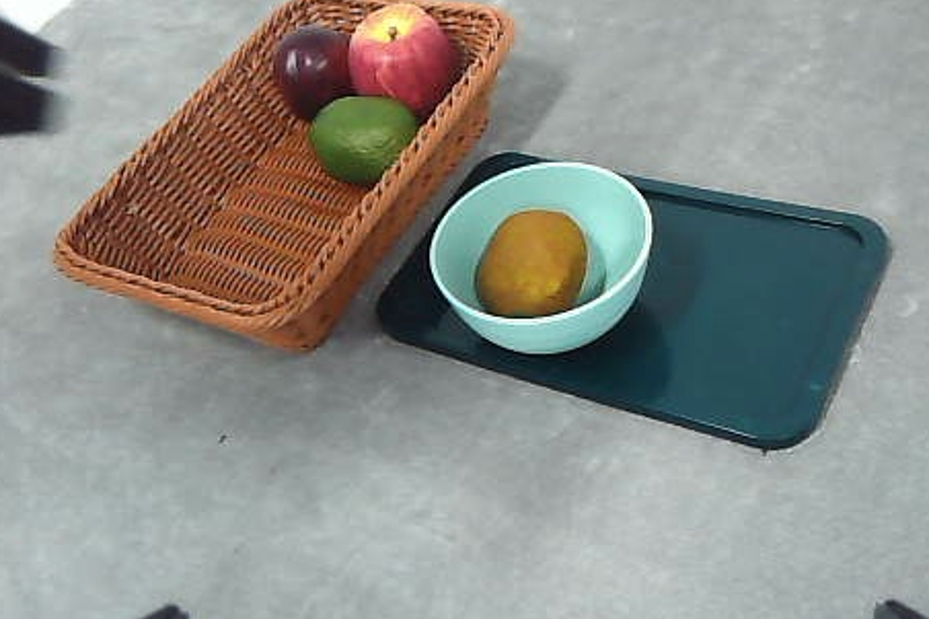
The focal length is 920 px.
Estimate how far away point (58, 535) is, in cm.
51.1
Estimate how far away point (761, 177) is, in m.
0.569
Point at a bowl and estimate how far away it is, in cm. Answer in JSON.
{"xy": [592, 196], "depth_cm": 51.8}
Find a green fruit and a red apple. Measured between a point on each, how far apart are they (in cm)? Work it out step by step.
Green fruit: at (360, 134), depth ~ 57.8 cm
Red apple: at (401, 52), depth ~ 59.0 cm
Offset across the image ~ 6.1 cm
Depth offset = 59.0 - 57.8 = 1.2 cm
Distance = sqrt(offset across the image**2 + depth offset**2) = sqrt(6.1**2 + 1.2**2) = 6.2 cm
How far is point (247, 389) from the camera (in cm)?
54.8
